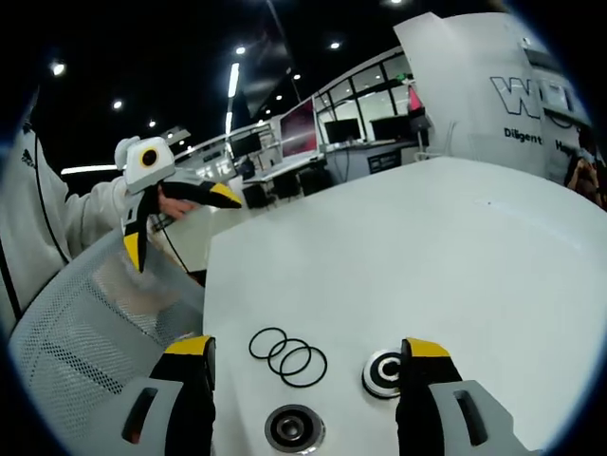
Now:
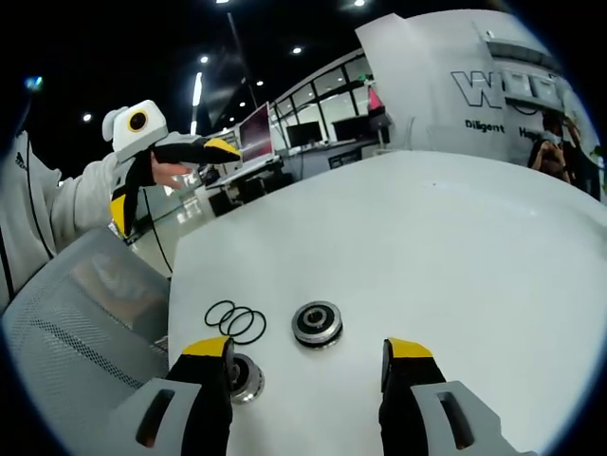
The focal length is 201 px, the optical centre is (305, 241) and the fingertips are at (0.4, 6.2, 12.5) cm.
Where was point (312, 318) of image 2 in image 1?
[387, 370]
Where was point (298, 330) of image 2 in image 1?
[371, 383]
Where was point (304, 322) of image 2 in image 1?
[379, 373]
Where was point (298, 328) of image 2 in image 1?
[371, 380]
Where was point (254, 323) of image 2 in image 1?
[312, 362]
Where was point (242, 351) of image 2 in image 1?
[300, 397]
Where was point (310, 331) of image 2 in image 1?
[384, 384]
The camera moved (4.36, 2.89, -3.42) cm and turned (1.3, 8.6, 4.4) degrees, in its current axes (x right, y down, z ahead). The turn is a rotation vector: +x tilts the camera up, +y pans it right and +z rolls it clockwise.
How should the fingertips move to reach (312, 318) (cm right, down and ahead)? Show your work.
Match in image 1: (387, 370)
Lens distortion: too large to triangulate
Estimated depth ≈ 15.6 cm
Right of the camera ≈ 0.5 cm
Down from the camera ≈ 6.3 cm
Offset = (right, down, depth) - fingertips = (0.5, 6.3, 15.6) - (0.4, 6.2, 12.5) = (0.1, 0.1, 3.1) cm
Would closing now pinch that exact spot? no
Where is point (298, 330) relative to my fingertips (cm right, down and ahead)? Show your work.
Match in image 1: (371, 383)
Lens distortion: too large to triangulate
Estimated depth ≈ 14.9 cm
Right of the camera ≈ -0.6 cm
Down from the camera ≈ 7.1 cm
Offset = (right, down, depth) - fingertips = (-0.6, 7.1, 14.9) - (0.4, 6.2, 12.5) = (-1.0, 0.9, 2.4) cm
Would closing now pinch that exact spot? no
